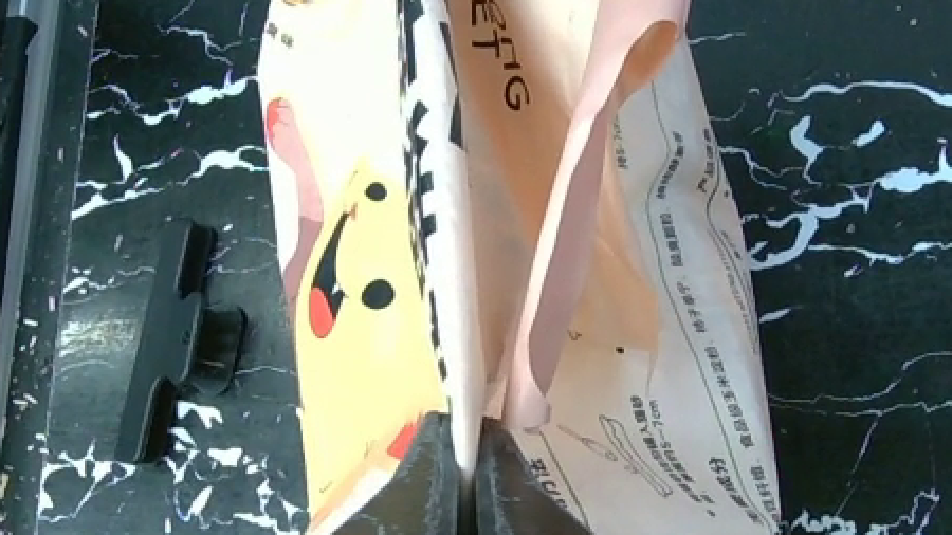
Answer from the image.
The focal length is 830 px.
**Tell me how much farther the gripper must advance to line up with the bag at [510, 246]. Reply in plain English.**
That'd be 2.3cm.

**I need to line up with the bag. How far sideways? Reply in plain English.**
Close to 0.7cm to the right.

